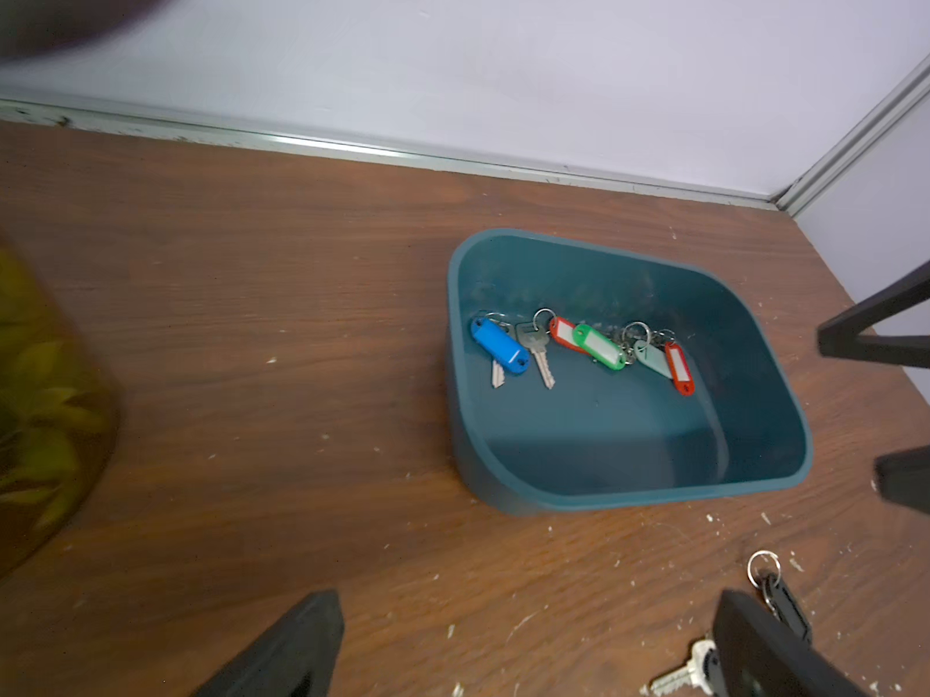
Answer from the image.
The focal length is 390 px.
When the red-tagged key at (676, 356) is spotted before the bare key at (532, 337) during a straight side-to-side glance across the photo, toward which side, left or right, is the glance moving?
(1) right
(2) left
2
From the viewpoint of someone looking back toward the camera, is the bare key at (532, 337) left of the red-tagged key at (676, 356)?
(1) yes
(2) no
2
